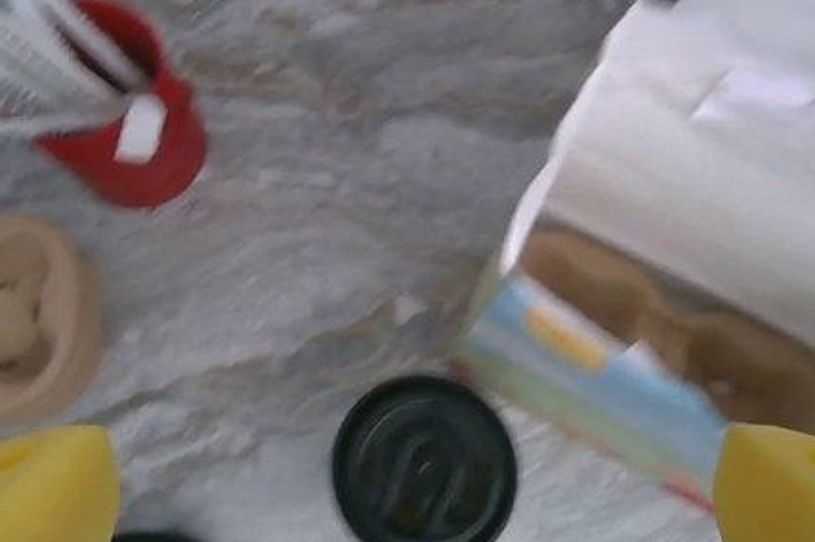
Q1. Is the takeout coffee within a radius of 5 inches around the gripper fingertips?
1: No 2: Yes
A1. 1: No

